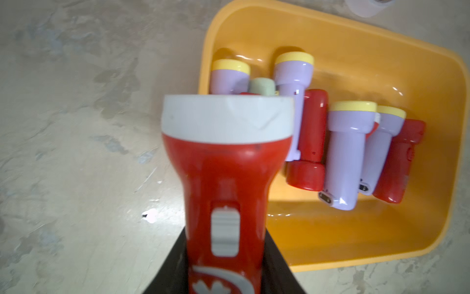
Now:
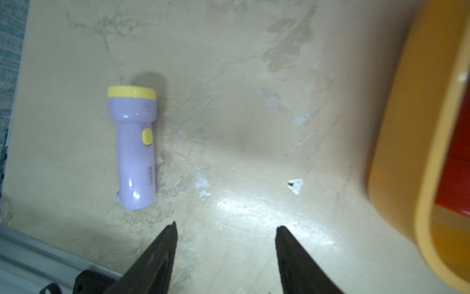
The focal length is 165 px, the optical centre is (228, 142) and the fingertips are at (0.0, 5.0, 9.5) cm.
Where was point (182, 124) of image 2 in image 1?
[10, 184]
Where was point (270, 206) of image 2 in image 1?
[129, 239]
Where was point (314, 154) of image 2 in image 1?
[161, 185]
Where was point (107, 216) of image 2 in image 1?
out of view
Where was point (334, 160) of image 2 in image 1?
[178, 187]
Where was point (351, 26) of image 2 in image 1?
[172, 75]
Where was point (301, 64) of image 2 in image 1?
[134, 110]
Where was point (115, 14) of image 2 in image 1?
out of view
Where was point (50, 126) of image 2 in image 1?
out of view
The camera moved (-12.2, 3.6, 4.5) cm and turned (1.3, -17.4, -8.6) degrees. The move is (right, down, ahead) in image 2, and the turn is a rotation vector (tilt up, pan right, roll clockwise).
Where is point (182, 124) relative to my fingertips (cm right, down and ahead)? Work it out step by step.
Same point in image 1: (10, 184)
Lens distortion: small
With the camera's turn undone = (10, 184) rotated by (-1.3, 17.4, 8.6) degrees = (107, 155)
Shift in x = 107 - 182 = -75 px
Pixels from centre = 107 - 228 = -121 px
Depth = (focal length · move right - pixels from centre · move ahead) / shift = (165 · (-12.2) - (-121) · 4.5) / (-75) = (-2013 - (-544.5)) / (-75) = -1468.5 / (-75) = 19.6 cm
Right of the camera = (x - centre x) · depth / focal length = (182 - 228) · 19.6 / 165 = -5.5 cm
Down from the camera = (y - centre y) · depth / focal length = (124 - 142) · 19.6 / 165 = -2.1 cm
Offset = (right, down, depth) - fingertips = (-5.5, -2.1, 19.6) - (0.0, 5.0, 9.5) = (-5.5, -7.1, 10.1) cm
Would closing now pinch that exact spot? no
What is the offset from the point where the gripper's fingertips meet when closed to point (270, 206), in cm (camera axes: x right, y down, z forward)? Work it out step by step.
Same point in image 1: (129, 239)
Lens distortion: small
With the camera's turn undone = (129, 239) rotated by (-1.3, 17.4, 8.6) degrees = (176, 221)
Shift in x = 176 - 270 = -94 px
Pixels from centre = 176 - 228 = -52 px
Depth = (focal length · move right - pixels from centre · move ahead) / shift = (165 · (-12.2) - (-52) · 4.5) / (-94) = (-2013 - (-234)) / (-94) = -1779 / (-94) = 18.9 cm
Right of the camera ≈ 4.8 cm
Down from the camera ≈ 6.8 cm
Offset = (right, down, depth) - fingertips = (4.8, 6.8, 18.9) - (0.0, 5.0, 9.5) = (4.8, 1.8, 9.4) cm
Would closing now pinch that exact spot? no
